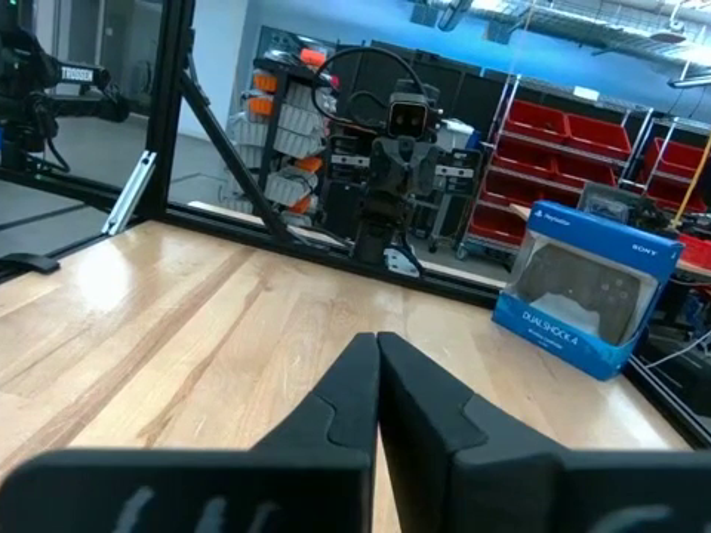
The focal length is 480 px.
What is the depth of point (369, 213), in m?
0.735
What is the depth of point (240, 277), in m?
0.636
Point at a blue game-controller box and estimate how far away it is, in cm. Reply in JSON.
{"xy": [593, 268], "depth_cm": 59.8}
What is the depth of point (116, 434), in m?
0.319
